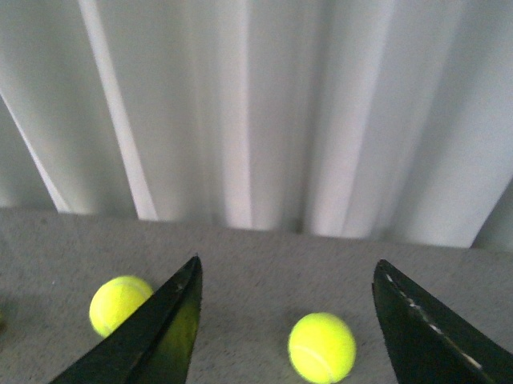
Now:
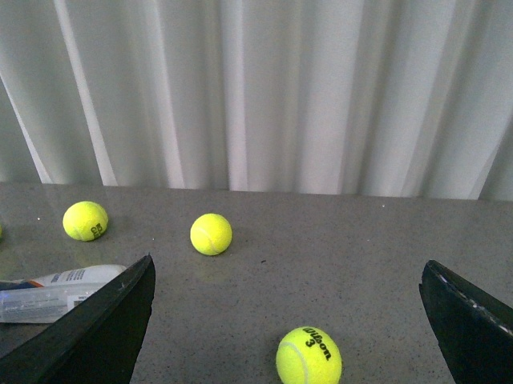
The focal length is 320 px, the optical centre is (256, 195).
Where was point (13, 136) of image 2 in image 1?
[16, 152]
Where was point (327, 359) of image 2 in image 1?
out of view
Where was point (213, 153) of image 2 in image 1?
[296, 185]
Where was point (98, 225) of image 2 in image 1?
hidden
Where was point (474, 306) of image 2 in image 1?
on the gripper
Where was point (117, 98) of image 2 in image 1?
[162, 107]
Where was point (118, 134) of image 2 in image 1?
[162, 159]
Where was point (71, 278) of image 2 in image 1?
out of view
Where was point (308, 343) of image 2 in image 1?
out of view
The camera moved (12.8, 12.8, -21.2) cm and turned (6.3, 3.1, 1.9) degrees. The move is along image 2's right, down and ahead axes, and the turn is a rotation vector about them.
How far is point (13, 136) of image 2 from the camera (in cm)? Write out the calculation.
Match in image 1: (16, 152)
Lens distortion: small
Corrected for the turn = (16, 152) rotated by (-6.3, -3.1, -1.9) degrees = (-11, 195)
Parallax in y = 195 - 136 = 59 px
Pixels from centre = 195 - 195 = 0 px
Depth = (focal length · move down - pixels from centre · move ahead) / parallax = (320 · 12.8 - 0 · (-21.2)) / 59 = (4096 - 0) / 59 = 4096 / 59 = 69.4 cm
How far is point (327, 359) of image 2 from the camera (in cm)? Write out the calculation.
Match in image 1: out of view, so can't triangulate
Estimated depth ≈ 30.6 cm
